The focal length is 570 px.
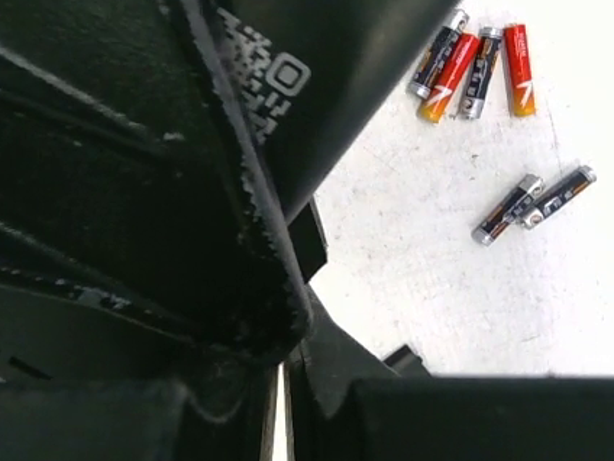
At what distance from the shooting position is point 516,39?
264 mm

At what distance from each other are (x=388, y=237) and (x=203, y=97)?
0.789 feet

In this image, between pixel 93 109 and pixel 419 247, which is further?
pixel 419 247

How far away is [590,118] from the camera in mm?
287

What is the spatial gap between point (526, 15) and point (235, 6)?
24.7 centimetres

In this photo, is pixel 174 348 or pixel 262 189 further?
pixel 174 348

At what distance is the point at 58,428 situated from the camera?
3.2 centimetres

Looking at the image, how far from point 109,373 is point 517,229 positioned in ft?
0.828

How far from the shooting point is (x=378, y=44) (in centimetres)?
6.6

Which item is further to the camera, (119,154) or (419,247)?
(419,247)

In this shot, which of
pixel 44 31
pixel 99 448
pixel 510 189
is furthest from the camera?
pixel 510 189

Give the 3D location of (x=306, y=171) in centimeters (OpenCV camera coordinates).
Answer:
(0.0, -0.8, 7.5)

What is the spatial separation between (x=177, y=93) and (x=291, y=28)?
0.015 meters

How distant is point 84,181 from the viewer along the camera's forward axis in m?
0.067

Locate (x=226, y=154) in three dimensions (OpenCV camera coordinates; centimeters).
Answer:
(-0.9, -0.9, 6.6)

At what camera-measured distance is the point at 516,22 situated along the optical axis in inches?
10.65

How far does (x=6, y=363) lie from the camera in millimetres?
95

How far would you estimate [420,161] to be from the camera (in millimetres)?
286

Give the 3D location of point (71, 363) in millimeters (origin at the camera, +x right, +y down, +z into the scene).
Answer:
(-39, 22, 94)

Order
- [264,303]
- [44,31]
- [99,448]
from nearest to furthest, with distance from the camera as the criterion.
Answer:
[99,448], [44,31], [264,303]

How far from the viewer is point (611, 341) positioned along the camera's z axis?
32.6 centimetres

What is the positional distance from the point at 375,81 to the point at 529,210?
0.808 feet

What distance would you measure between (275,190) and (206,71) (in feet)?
0.067
